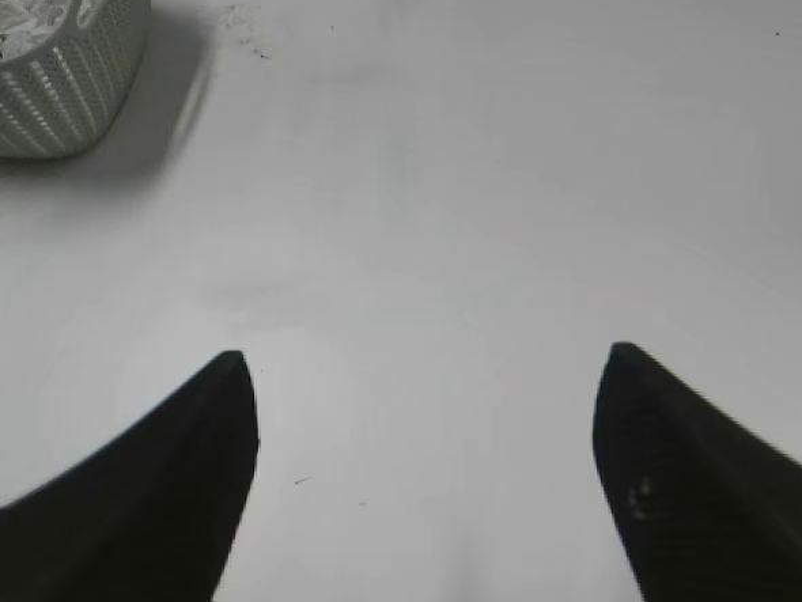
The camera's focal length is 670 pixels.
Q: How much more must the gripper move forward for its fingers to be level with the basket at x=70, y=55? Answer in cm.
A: Something like 22.5 cm.
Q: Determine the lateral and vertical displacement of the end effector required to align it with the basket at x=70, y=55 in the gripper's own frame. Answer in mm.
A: The gripper should go 162 mm to the left and 32 mm up.
